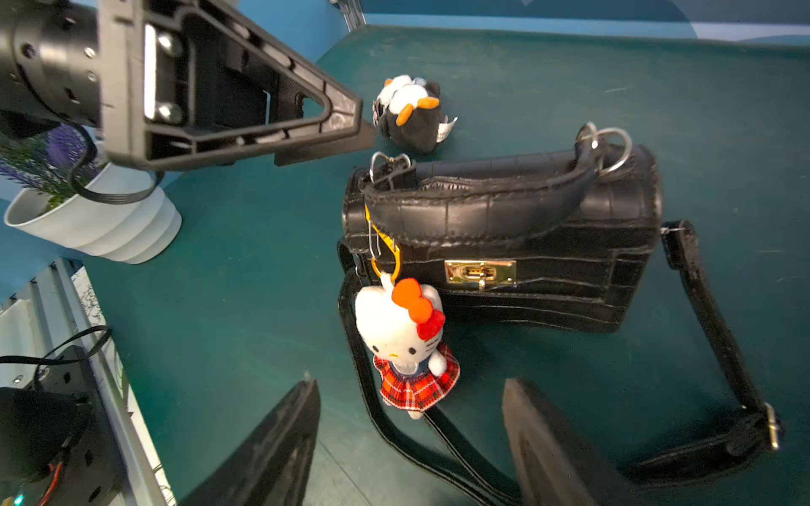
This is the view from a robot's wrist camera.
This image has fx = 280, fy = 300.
Q1. Determine if the bag seen at (530,236) is positioned left of the end effector. Write 1 for yes and 0 for no.
A1. 0

Q2. What advance is still needed to bring the fingertips level with the bag seen at (530,236), in centimetres? Round it. Just the number.
A2. 4

Q3. How far should the fingers shift up or down, in the wrist frame, to be in line with the bag seen at (530,236), in centimetres? Round it. Just the number. Count down as positive.
A3. -4

